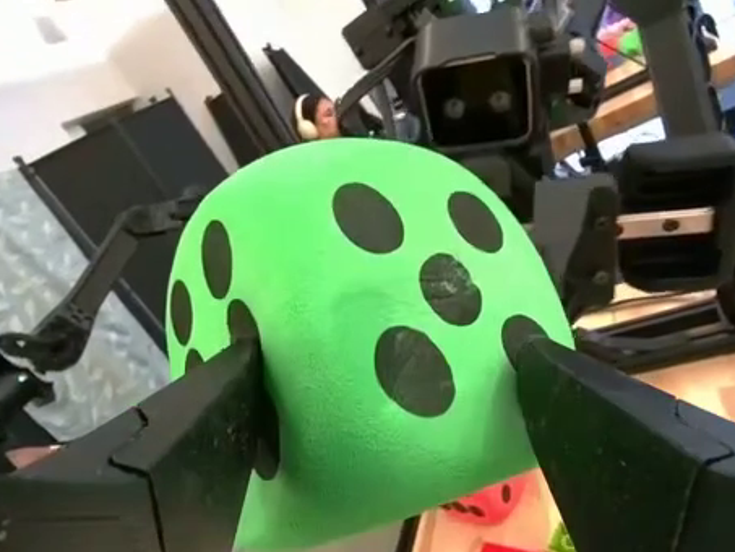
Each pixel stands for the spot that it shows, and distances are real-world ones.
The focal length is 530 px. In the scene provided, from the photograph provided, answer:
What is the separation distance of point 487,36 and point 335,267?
0.452 feet

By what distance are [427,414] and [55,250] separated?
2805 millimetres

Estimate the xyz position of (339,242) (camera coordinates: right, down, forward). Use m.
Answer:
(-0.005, -0.006, 0.104)

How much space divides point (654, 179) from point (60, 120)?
12.037ft

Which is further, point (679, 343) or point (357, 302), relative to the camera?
point (679, 343)

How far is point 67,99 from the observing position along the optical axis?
10.547 ft

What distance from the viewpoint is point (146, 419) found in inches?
2.75

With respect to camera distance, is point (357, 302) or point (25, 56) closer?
point (357, 302)

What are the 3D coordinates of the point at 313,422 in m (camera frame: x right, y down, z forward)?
(-0.010, 0.026, 0.095)

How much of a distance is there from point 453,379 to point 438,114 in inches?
5.23

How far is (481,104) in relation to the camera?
20.0 cm

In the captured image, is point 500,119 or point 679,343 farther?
point 679,343

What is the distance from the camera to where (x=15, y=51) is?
120.34 inches

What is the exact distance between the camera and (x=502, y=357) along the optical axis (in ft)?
0.348

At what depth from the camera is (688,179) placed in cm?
20.4

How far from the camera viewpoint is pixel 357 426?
9.4 centimetres

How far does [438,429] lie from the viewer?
0.096m

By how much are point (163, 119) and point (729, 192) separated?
10.653 feet

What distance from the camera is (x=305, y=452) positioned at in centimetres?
9.6

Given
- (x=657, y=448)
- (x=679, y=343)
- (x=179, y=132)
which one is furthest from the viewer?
(x=179, y=132)

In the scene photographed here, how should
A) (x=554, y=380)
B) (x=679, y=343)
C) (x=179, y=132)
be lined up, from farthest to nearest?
(x=179, y=132)
(x=679, y=343)
(x=554, y=380)

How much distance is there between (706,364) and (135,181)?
2.803m

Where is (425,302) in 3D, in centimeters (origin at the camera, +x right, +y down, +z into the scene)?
(1.1, 0.5, 10.4)
